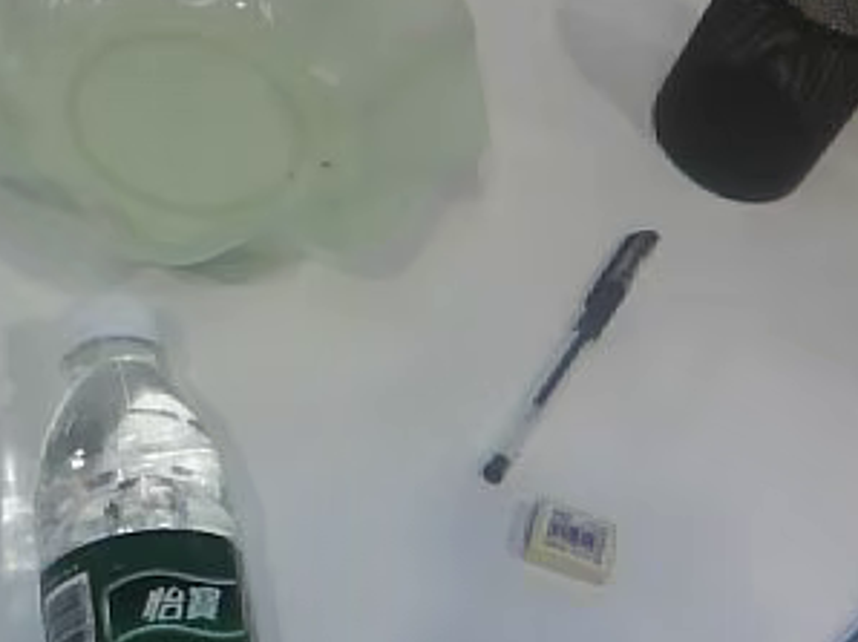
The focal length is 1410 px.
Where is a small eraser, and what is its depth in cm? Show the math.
Location: (571, 542)
Edges: (527, 527), (612, 555)
Size in the image = sqrt((612 - 527)^2 + (555 - 527)^2) = 89 px
Real size: about 3.3 cm
Depth = focal length * real size / size in the image = 1410 * 3.3 / 89 = 52.3 cm
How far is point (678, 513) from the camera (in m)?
0.55
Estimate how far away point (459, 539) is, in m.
0.51
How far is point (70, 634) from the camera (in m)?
0.40
